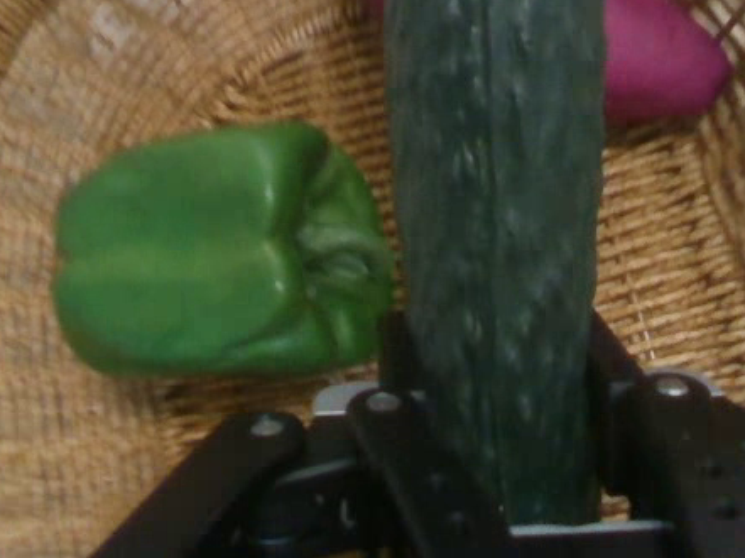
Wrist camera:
What gripper opening do I need for the green bell pepper, in inches?
Answer: 2 inches
How much distance separates the camera from the green bell pepper?
a. 16 inches
b. 4 inches
c. 10 inches
d. 6 inches
Answer: c. 10 inches
Length of the green bell pepper (longest side)?
a. 3 inches
b. 6 inches
Answer: a. 3 inches
